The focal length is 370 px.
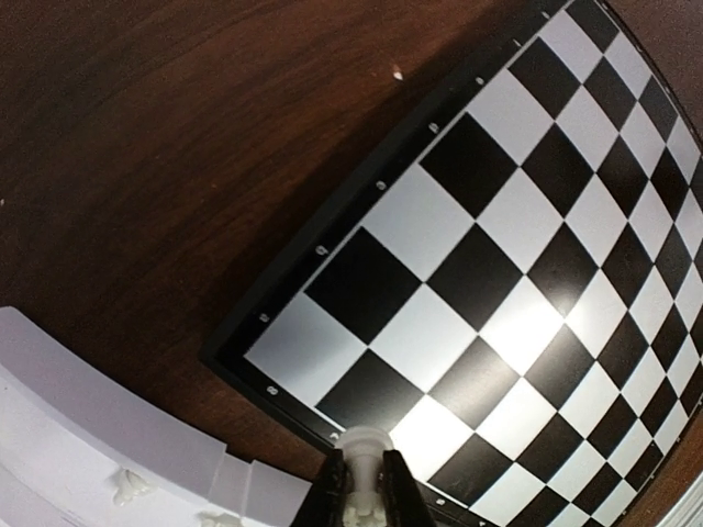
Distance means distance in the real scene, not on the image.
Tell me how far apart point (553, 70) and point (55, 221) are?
9.34 inches

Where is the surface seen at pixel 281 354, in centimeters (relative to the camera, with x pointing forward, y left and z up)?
(13.1, 2.9, -2.9)

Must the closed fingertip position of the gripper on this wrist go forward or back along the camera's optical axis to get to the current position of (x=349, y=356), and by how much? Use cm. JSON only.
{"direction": "forward", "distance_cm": 4.1}

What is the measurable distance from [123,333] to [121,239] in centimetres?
4.0

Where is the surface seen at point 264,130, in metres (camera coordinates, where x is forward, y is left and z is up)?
(0.138, 0.039, 0.058)

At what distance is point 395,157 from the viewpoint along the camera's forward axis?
13.1 cm

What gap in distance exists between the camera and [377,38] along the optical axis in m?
0.14

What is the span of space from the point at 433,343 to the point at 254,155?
0.335 feet

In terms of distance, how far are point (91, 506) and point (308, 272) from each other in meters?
0.18

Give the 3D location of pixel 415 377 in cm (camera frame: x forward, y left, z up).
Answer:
(13.9, -2.1, -4.0)

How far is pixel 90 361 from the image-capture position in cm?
13.4

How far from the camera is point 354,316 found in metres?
0.13

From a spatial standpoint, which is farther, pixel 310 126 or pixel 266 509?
pixel 310 126

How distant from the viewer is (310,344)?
13.2 centimetres

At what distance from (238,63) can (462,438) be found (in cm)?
18.7

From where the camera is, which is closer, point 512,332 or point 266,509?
point 266,509

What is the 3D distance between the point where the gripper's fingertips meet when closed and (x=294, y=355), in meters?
0.05

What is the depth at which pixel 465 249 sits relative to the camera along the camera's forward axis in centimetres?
13.8

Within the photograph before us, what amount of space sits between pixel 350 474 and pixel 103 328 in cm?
12.4

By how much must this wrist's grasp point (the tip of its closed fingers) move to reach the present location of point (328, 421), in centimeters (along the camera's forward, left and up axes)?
(4.3, 1.4, -0.4)

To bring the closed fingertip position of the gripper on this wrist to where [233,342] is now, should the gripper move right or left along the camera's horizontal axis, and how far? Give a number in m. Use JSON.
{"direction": "left", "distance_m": 0.047}

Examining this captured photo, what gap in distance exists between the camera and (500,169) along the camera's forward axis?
0.14 metres

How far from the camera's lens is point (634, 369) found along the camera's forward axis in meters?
0.16

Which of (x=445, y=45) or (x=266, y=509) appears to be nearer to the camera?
(x=266, y=509)

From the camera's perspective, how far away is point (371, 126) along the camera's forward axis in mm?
145
